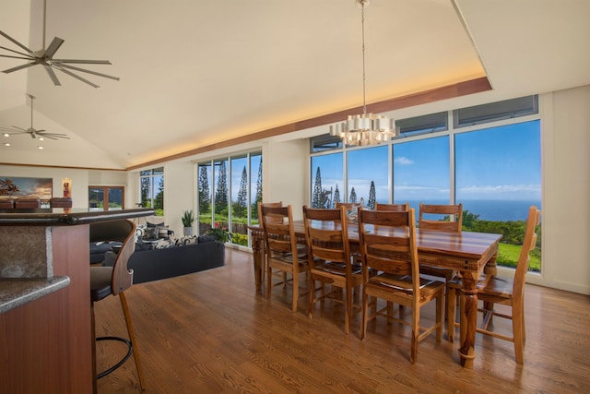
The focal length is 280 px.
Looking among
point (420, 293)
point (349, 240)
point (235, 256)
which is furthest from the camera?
point (235, 256)

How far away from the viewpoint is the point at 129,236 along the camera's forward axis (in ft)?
4.82

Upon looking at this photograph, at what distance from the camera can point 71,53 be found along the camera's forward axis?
3.98m

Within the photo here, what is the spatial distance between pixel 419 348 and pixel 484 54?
2494 mm

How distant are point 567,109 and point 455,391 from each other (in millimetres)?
3587

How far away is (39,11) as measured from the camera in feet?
11.2

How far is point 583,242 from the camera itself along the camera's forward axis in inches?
128

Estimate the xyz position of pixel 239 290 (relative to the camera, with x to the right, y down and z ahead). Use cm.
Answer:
(-70, 116, 349)

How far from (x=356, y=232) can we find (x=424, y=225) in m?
0.95

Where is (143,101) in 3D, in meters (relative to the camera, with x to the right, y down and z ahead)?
(-2.98, -1.87, 5.50)

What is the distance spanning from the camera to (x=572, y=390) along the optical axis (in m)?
1.68

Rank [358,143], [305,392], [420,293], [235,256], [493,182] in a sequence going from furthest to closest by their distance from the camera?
[235,256]
[493,182]
[358,143]
[420,293]
[305,392]

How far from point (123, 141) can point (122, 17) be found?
567 centimetres

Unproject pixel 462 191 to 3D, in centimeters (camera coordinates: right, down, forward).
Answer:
(256, -8, 428)

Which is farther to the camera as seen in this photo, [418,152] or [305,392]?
[418,152]

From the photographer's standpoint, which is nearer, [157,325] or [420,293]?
[420,293]

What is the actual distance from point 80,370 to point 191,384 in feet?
3.22

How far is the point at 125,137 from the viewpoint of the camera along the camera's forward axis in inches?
306

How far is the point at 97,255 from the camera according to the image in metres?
4.98

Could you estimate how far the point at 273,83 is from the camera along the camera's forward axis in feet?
13.7

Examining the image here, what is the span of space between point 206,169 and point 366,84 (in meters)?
5.87

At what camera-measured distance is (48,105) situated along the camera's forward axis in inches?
257

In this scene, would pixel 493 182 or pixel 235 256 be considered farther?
pixel 235 256
